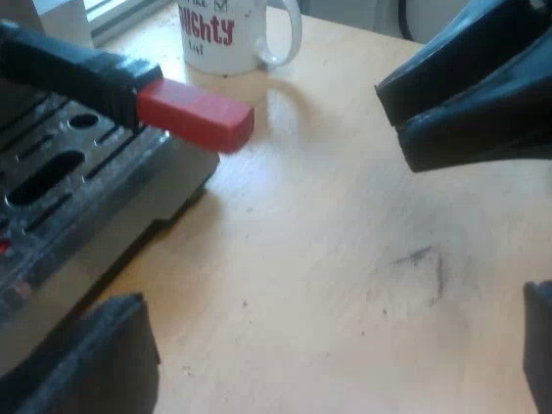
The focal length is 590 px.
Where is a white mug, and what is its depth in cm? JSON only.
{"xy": [223, 5], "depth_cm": 51.8}
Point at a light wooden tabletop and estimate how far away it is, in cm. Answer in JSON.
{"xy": [343, 238], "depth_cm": 41.0}
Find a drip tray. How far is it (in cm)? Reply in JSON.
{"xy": [59, 174], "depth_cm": 36.6}
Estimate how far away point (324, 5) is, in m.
1.337
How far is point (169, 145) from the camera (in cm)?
38.7
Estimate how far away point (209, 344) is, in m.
0.339
